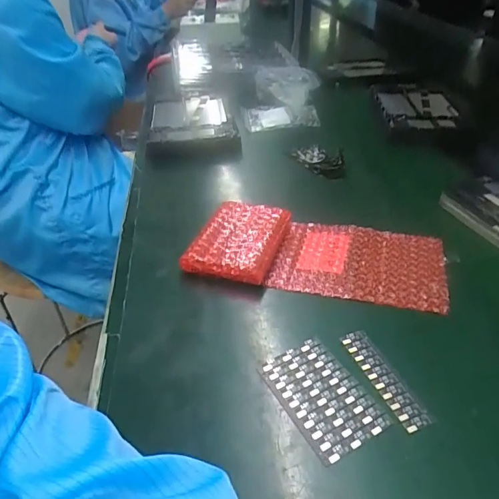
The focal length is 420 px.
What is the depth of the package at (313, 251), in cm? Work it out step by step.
Edges: (185, 249), (449, 296)
Actual span ≈ 30.1 cm
Apparent span = √((449 − 185)² + (296 − 249)²) = 268 px
Depth = focal length × actual span / apparent span = 420 × 30.1 / 268 = 47.2 cm
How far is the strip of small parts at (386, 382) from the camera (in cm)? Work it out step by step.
Edges: (347, 333), (422, 428)
Actual span ≈ 10.1 cm
Apparent span = √((422 − 347)² + (428 − 333)²) = 121 px
Depth = focal length × actual span / apparent span = 420 × 10.1 / 121 = 35.1 cm
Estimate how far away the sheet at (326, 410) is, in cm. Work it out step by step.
Edges: (290, 349), (359, 447)
Actual span ≈ 9.8 cm
Apparent span = √((359 − 290)² + (447 − 349)²) = 120 px
Depth = focal length × actual span / apparent span = 420 × 9.8 / 120 = 34.3 cm
